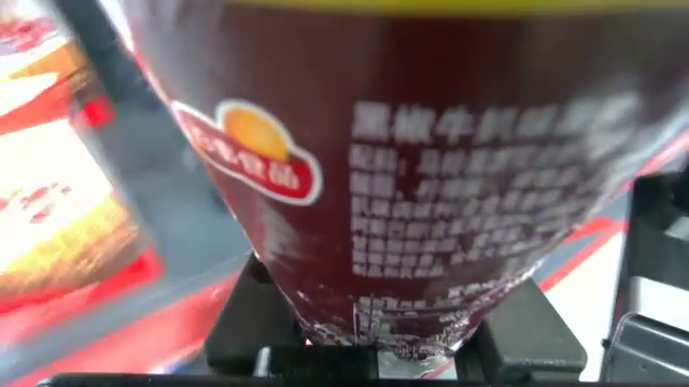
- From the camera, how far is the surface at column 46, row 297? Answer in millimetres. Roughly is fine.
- Roughly 266 millimetres.
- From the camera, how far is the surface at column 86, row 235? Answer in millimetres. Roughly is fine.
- Roughly 269 millimetres.
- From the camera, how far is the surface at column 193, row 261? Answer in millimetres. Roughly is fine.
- Roughly 308 millimetres.
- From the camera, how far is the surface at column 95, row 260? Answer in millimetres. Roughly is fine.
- Roughly 278 millimetres.
